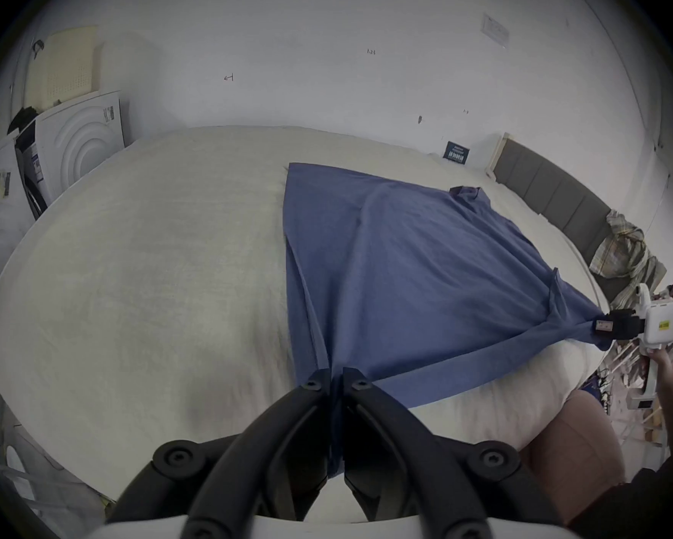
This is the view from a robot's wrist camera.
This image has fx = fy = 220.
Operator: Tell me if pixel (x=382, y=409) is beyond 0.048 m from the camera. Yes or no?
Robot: yes
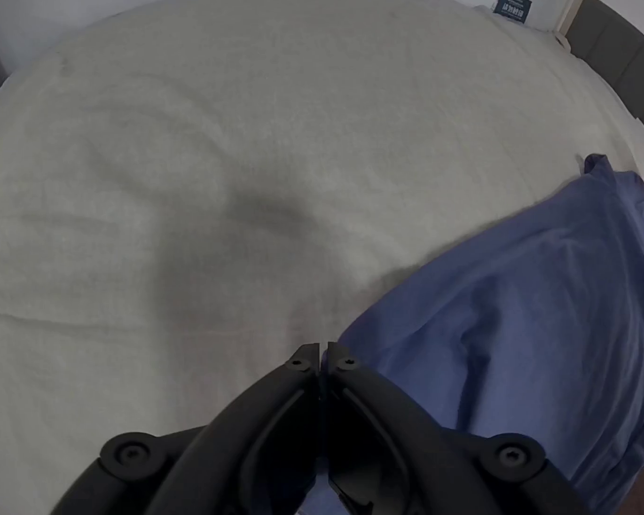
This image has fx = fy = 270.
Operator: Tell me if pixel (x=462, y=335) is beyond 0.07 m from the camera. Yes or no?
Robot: yes
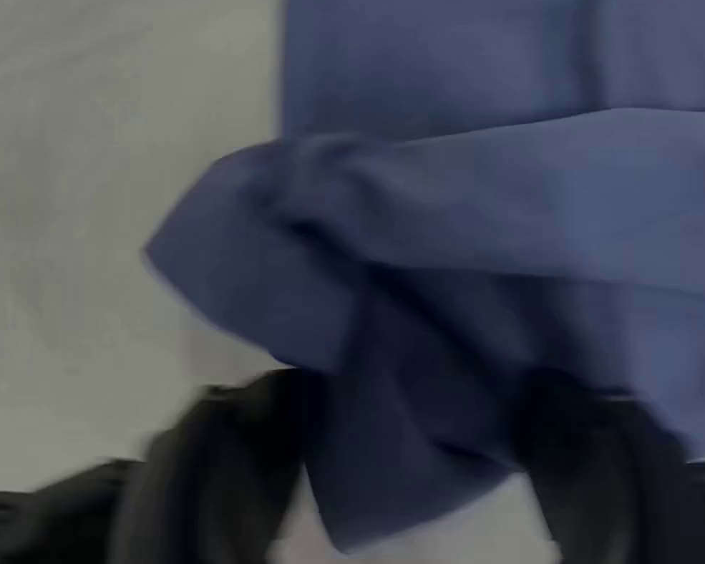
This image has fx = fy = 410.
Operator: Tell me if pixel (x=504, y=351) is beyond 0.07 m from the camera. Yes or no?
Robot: yes
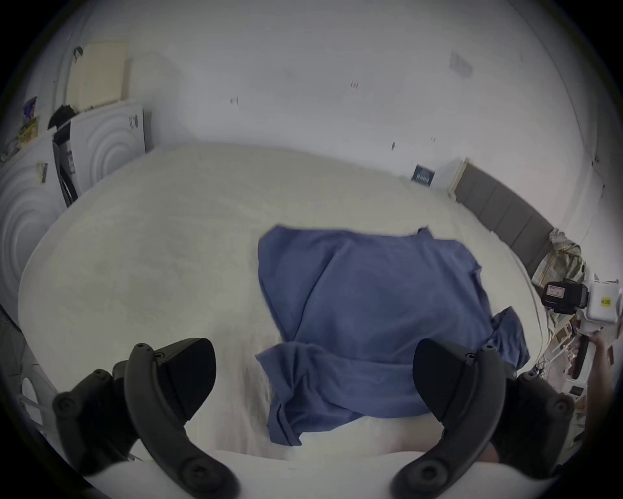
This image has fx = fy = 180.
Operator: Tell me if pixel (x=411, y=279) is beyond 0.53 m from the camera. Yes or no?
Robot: no
